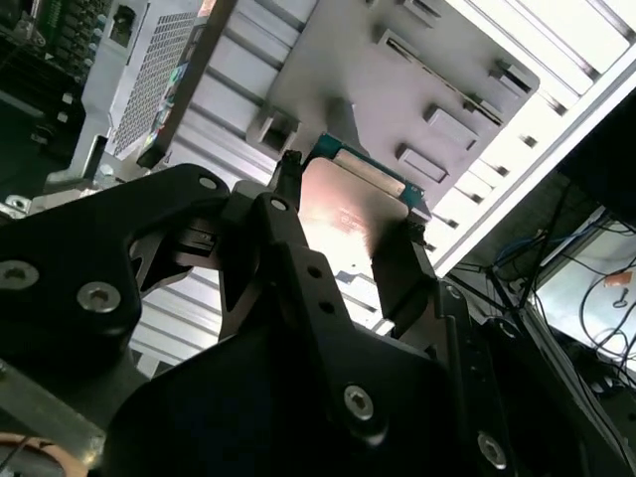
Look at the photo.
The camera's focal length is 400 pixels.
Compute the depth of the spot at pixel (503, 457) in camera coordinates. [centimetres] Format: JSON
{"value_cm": 6.6}
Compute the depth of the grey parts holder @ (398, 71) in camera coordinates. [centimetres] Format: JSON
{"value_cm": 37.0}
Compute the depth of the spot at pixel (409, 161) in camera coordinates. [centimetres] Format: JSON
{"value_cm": 40.7}
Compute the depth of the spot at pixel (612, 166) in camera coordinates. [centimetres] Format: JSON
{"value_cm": 113.4}
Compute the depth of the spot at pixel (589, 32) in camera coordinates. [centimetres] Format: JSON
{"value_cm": 35.6}
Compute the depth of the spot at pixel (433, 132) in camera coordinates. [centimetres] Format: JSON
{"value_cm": 40.0}
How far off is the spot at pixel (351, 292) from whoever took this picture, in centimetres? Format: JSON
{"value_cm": 52.3}
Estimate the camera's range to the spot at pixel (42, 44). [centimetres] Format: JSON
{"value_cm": 34.6}
